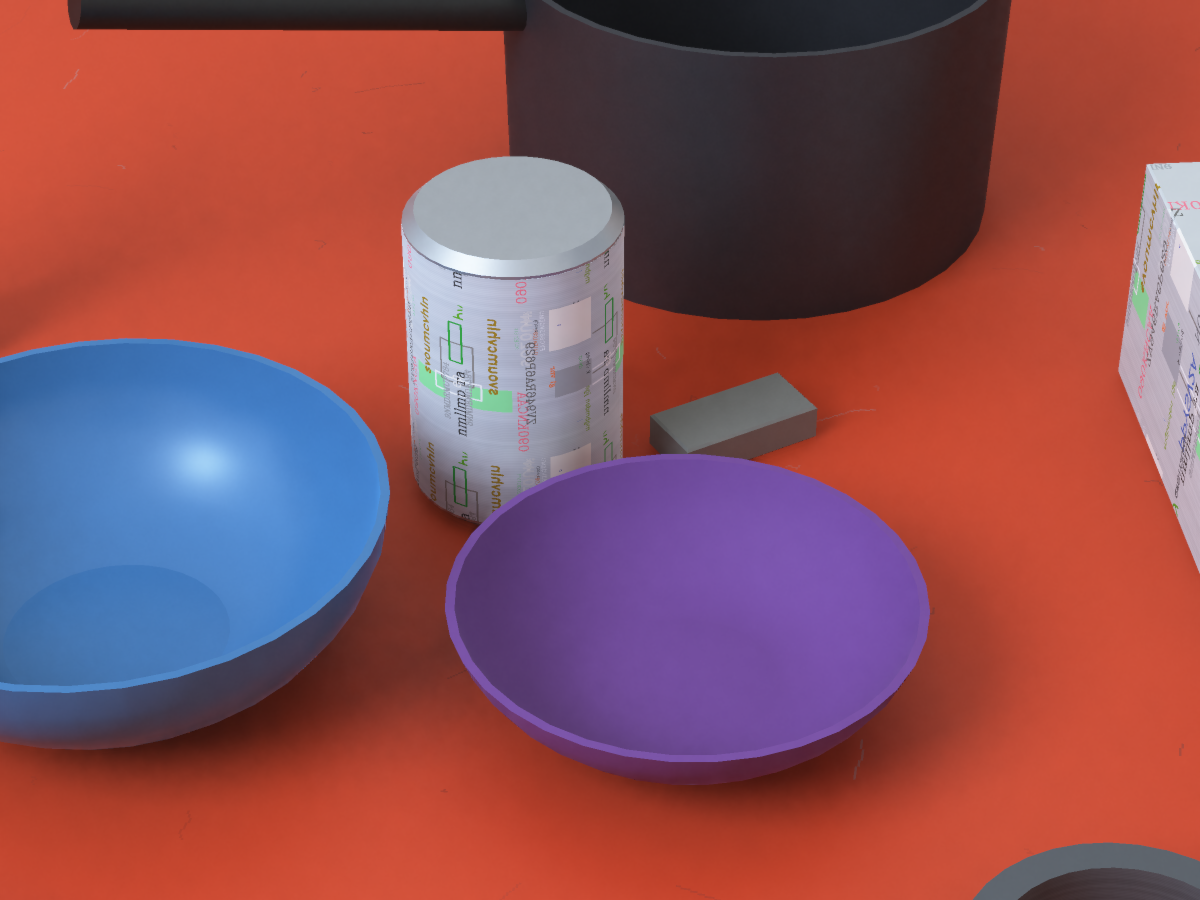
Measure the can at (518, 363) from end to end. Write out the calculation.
True size ≈ 11.4 cm
Edge pixels: (509, 156), (525, 490)
Size in the image = sqrt((525 - 509)^2 + (490 - 156)^2) = 334 px
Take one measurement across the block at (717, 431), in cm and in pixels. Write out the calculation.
True size ≈ 5.7 cm
Edge pixels: (658, 451), (808, 401)
Size in the image = sqrt((808 - 658)^2 + (451 - 401)^2) = 158 px
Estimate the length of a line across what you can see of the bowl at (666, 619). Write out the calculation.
True size ≈ 14.9 cm
Edge pixels: (447, 619), (928, 619)
Size in the image = 928 - 447 = 481 px
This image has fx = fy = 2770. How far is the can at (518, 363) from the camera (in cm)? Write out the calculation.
Distance = focal length * true size / size in the image = 2770 * 11.4 / 334 = 94.5 cm
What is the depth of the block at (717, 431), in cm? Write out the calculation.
Distance = focal length * true size / size in the image = 2770 * 5.7 / 158 = 99.9 cm
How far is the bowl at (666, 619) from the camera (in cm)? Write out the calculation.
Distance = focal length * true size / size in the image = 2770 * 14.9 / 481 = 85.8 cm
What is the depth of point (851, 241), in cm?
104.5
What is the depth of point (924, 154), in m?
1.040
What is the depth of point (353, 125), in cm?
118.1
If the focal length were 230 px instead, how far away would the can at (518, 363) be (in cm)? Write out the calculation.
Distance = focal length * true size / size in the image = 230 * 11.4 / 334 = 7.9 cm
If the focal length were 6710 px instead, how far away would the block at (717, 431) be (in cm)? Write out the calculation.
Distance = focal length * true size / size in the image = 6710 * 5.7 / 158 = 242.1 cm
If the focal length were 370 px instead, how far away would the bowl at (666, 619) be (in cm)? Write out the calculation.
Distance = focal length * true size / size in the image = 370 * 14.9 / 481 = 11.5 cm
